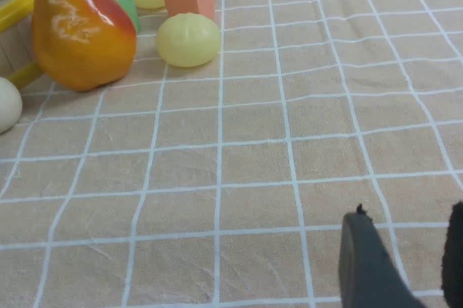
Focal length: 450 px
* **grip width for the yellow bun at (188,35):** 5.5cm
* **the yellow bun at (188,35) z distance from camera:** 37.6cm
